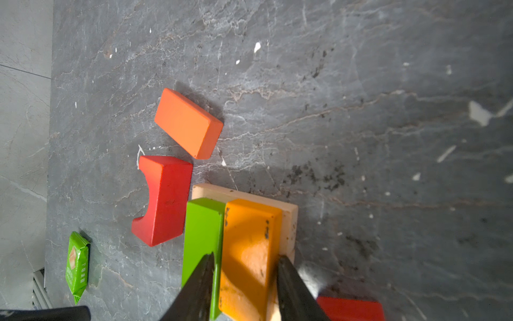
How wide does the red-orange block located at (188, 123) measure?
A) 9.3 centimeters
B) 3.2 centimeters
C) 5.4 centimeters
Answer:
B
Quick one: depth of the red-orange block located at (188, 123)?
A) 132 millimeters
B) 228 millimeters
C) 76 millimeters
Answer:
A
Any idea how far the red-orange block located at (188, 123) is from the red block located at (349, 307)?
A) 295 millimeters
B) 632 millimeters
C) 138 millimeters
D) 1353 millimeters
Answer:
C
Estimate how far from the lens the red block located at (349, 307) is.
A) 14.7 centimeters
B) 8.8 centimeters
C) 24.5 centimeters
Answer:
B
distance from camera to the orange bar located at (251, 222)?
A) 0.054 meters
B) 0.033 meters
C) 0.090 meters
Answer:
C
